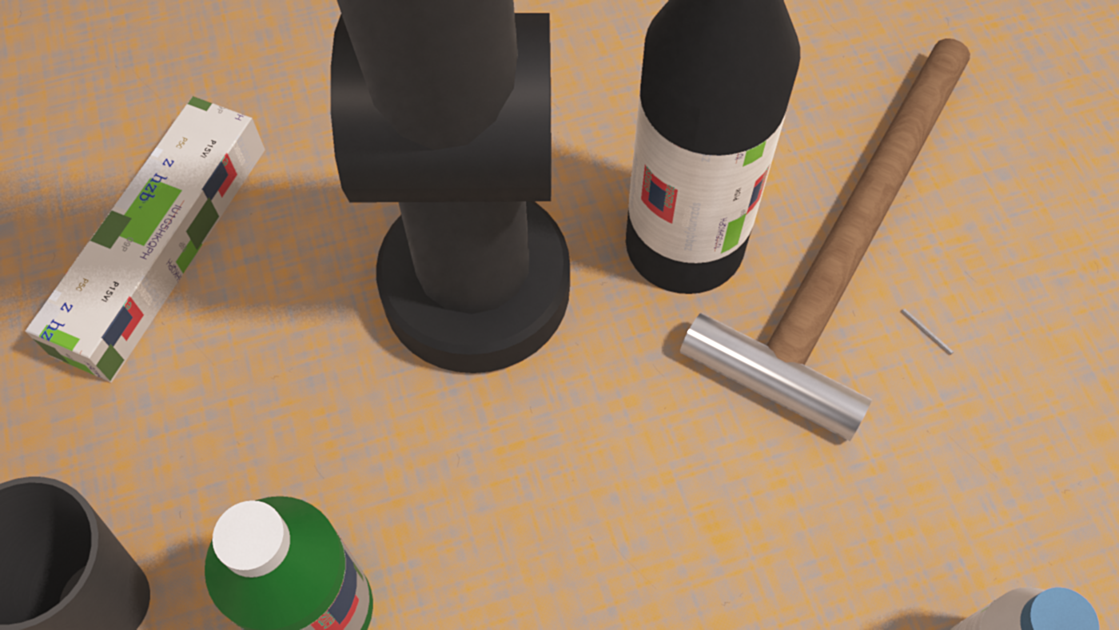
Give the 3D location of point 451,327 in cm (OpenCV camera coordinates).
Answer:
(-6.2, 0.7, 65.0)

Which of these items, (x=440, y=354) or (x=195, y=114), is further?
(x=195, y=114)

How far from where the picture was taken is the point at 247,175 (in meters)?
0.737

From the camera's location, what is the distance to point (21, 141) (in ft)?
2.465

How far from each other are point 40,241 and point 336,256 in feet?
0.623

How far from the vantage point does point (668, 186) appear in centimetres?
60.2

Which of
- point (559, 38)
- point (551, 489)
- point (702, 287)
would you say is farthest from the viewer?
point (559, 38)

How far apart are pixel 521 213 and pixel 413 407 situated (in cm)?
14.4

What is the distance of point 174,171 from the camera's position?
0.697 m

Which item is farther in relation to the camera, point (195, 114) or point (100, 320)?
point (195, 114)

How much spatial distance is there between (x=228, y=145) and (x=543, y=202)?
0.658ft

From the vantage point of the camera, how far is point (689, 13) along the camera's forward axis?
1.681 feet

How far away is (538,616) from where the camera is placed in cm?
61.1

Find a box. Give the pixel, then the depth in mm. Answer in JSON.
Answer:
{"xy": [148, 240], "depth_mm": 675}

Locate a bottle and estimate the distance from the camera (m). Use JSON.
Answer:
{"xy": [284, 569], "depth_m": 0.496}

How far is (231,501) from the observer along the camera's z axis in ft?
2.102

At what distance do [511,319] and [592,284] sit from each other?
72 mm

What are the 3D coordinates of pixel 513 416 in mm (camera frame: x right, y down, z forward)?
(-27, 59, 663)

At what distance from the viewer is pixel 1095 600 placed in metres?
0.614
